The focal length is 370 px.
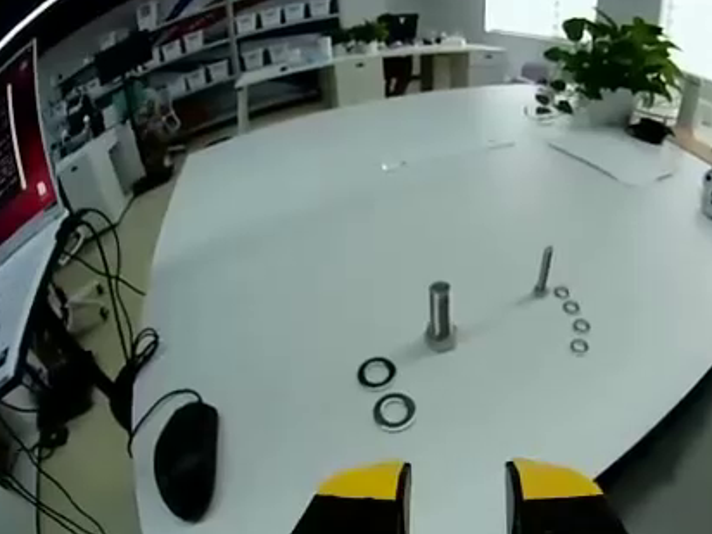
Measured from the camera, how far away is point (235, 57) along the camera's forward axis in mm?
4332

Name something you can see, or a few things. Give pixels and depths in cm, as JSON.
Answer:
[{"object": "thin stud", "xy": [545, 270], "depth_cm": 34.0}, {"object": "thick stud", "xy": [439, 313], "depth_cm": 30.7}]

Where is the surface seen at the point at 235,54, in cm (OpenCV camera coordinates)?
(-186.1, -291.9, 431.6)

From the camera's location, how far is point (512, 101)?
1.030 metres

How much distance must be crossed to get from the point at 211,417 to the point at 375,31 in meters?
3.417

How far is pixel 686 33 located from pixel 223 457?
3.131 metres

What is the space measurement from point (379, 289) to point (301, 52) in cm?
323.0

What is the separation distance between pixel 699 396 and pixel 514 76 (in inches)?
148.26

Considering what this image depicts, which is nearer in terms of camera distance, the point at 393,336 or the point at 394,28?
the point at 393,336

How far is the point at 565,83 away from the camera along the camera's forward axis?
801mm

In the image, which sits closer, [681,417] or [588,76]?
[681,417]

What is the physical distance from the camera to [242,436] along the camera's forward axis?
29.7 cm

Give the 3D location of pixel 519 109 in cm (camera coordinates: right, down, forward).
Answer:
(45.6, -48.5, 94.5)

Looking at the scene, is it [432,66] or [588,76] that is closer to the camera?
[588,76]

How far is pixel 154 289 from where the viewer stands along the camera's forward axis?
507mm

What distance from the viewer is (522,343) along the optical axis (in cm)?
31.6

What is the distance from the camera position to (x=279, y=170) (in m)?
0.763

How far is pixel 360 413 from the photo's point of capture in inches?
11.63
